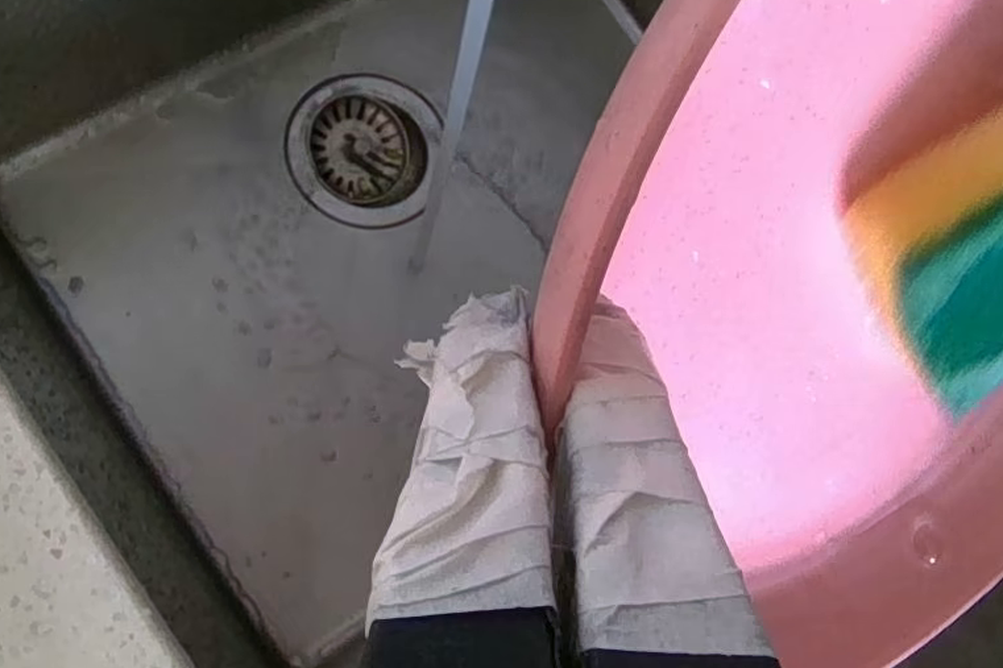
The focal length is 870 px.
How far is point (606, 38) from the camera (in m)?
0.659
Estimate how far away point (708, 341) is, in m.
0.162
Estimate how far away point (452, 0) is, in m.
0.638
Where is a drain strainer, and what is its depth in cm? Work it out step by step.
Location: (361, 125)
Edge pixels: (288, 132), (432, 166)
Apparent size = sqrt((432 - 288)^2 + (166 - 132)^2) = 148 px
Physical size ≈ 10.0 cm
Distance = focal length * physical size / apparent size = 870 * 10.0 / 148 = 58.8 cm
